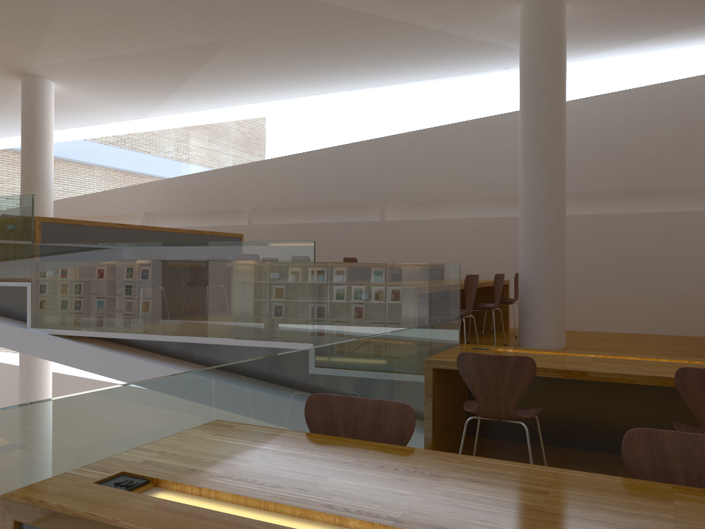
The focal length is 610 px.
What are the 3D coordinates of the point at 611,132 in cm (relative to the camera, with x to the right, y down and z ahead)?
(302, -154, 711)

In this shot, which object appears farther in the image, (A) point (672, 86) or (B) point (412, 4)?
(A) point (672, 86)

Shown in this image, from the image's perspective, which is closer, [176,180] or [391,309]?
[391,309]

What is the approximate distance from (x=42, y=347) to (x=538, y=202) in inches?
184

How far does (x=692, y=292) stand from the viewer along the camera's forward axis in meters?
6.74

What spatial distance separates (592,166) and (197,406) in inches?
251

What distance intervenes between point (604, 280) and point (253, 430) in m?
6.17

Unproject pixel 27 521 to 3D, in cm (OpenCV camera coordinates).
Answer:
(-70, 55, 132)

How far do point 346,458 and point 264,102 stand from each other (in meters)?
8.32

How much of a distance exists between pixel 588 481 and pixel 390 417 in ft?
2.09

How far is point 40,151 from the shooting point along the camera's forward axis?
8.78m

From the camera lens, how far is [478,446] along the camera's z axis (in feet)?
12.5

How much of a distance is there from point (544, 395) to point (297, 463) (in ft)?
8.68

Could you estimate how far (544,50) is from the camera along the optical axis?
5.61 metres

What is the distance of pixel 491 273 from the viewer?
7713mm

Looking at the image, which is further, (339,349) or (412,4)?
(412,4)

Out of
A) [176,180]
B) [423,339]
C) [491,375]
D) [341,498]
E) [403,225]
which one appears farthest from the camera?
[176,180]

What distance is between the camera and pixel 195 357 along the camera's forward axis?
5.19 meters

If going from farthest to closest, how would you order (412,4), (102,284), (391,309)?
1. (412,4)
2. (102,284)
3. (391,309)

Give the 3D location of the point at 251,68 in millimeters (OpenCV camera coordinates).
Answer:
(-1312, -2548, 7944)

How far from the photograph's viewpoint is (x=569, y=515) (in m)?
1.26

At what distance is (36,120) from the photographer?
28.7 feet

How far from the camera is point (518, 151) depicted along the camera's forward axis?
24.9 ft
